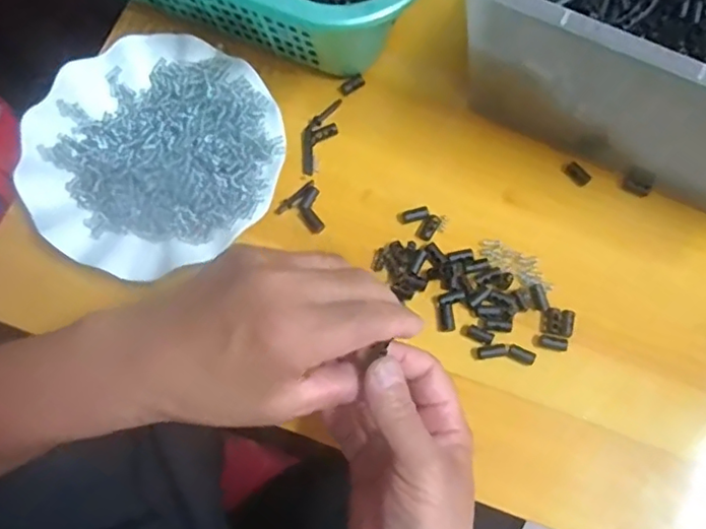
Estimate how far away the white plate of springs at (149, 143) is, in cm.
43.7
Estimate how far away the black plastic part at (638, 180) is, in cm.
44.4
